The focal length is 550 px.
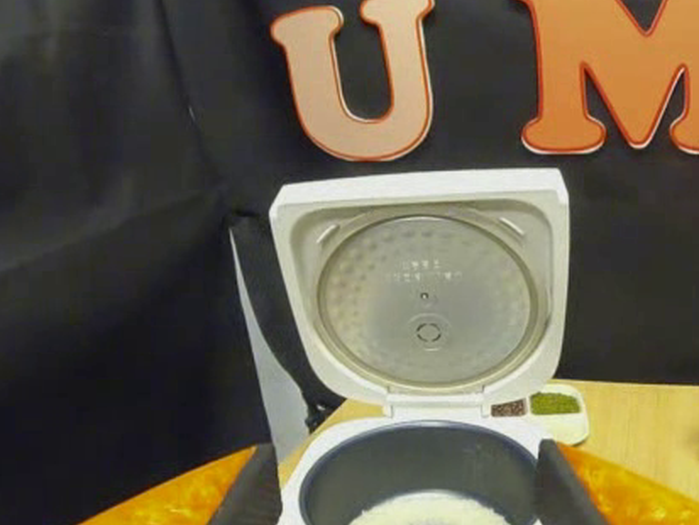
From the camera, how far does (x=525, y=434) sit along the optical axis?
43.8cm

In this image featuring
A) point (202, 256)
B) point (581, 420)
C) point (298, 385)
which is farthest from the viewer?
point (298, 385)

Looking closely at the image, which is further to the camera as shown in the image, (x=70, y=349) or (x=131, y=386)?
(x=131, y=386)

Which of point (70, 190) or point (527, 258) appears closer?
point (527, 258)

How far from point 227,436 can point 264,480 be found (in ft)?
3.761

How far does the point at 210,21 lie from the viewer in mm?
981

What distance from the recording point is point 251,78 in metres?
1.004

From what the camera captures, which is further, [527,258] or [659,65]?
[659,65]

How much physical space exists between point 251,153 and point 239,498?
1.021 metres

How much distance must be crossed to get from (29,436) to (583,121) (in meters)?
0.968

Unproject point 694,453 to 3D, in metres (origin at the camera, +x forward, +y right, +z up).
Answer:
(0.525, 0.412, -0.272)

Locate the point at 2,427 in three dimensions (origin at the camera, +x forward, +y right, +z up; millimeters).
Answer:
(655, -522, -283)

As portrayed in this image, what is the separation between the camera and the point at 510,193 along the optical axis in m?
0.366

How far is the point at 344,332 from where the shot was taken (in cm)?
49.0

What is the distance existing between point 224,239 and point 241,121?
0.286 meters

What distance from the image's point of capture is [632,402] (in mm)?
670

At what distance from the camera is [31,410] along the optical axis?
2.312 feet

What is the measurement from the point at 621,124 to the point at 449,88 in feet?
0.864

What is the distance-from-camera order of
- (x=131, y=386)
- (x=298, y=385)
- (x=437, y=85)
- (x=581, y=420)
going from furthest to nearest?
1. (x=298, y=385)
2. (x=131, y=386)
3. (x=437, y=85)
4. (x=581, y=420)

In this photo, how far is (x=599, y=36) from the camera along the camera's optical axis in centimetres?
58.7

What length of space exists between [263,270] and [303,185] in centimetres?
76.1

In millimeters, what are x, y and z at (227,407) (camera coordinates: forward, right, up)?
(1178, -282, -375)

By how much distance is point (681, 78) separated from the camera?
550 mm
